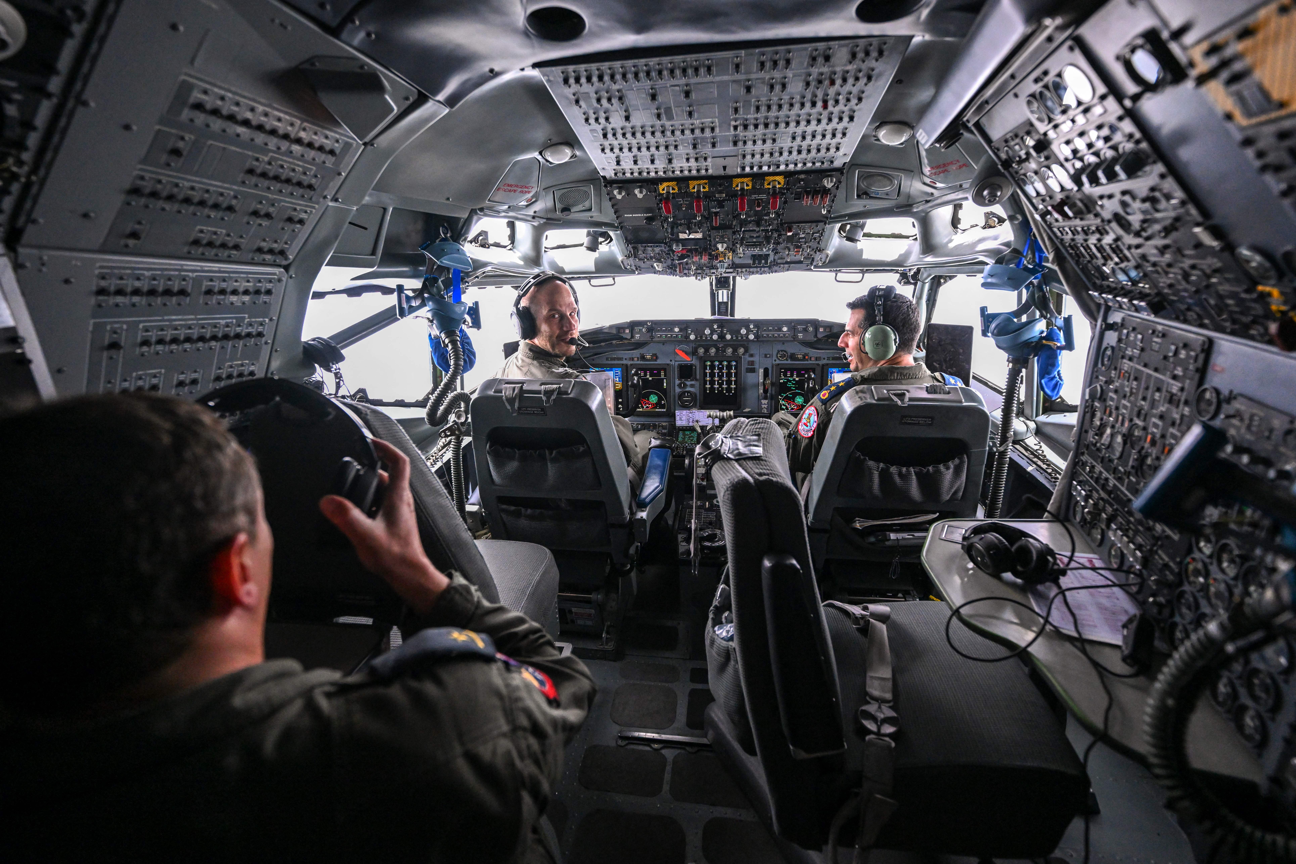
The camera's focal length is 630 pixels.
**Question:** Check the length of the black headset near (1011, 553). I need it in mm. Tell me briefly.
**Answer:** Around 194 millimeters long.

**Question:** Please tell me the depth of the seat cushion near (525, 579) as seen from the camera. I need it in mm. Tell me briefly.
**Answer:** Estimated at 1484 millimeters.

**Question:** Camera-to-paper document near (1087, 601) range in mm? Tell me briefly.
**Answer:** Looks like 1081 millimeters.

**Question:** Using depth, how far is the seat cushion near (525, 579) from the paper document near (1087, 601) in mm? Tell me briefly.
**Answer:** Looks like 1121 millimeters.

